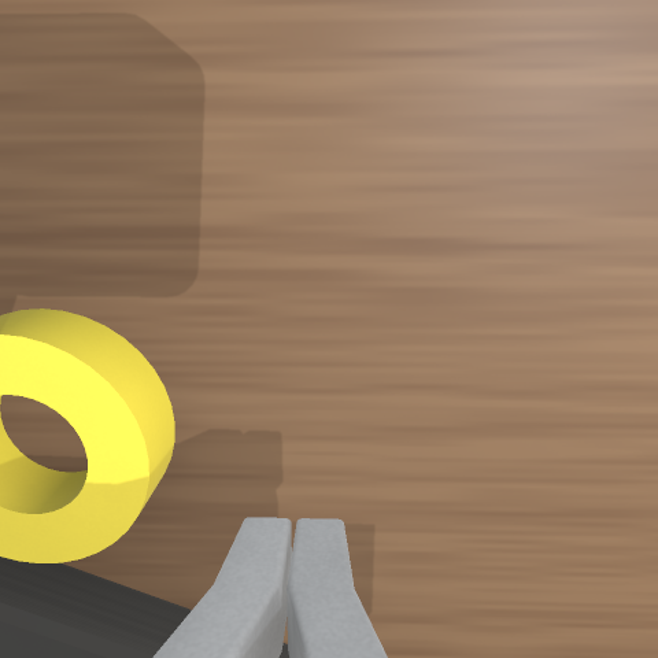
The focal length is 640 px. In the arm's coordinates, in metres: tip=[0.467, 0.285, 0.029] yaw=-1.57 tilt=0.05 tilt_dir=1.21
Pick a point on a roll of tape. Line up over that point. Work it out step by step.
Roll of tape: pixel (10, 483)
Going straight down, the gripper lands at: (324, 414)
Gap right in the picture: about -0.079 m
Gap up in the picture: about -0.017 m
Picture right, in the arm's axes = (cos(yaw), sin(yaw)) = (cos(-1.57), sin(-1.57)) = (0.001, -1.000)
Picture up, in the arm's axes = (-sin(yaw), cos(yaw)) = (1.000, 0.001)
Move = gap right * picture right + gap up * picture up = -0.079 * (0.001, -1.000) + (-0.017) * (1.000, 0.001) = (-0.017, 0.079) m
Target = tip + move = (0.467, 0.285) + (-0.017, 0.079) = (0.450, 0.364) m
Distance to move = sqrt((-0.017)^2 + 0.079^2) = 0.081 m
Lined up to begin with (within 0.02 m)? 0.081 >= 0.02, so no
